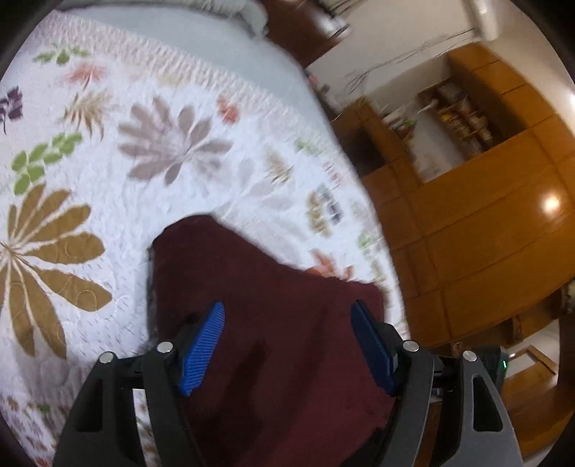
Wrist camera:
Q1. What's the depth to the point at (393, 176)?
A1. roughly 5.1 ft

Q2. Along the viewing direction, how far away is the point at (407, 74)?
A2. roughly 5.1 ft

Q3. Straight-line distance, the point at (407, 74) to the point at (423, 403)?
A3. roughly 8.8 ft

Q4. So how far away from us is the point at (389, 153) in this picture?
A4. roughly 5.3 ft

